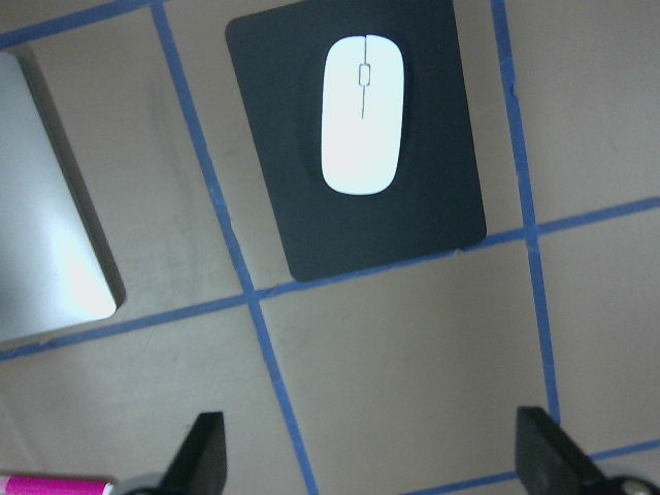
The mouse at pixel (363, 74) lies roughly 10 in from the fingertips.
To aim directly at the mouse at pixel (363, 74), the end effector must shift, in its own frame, up.
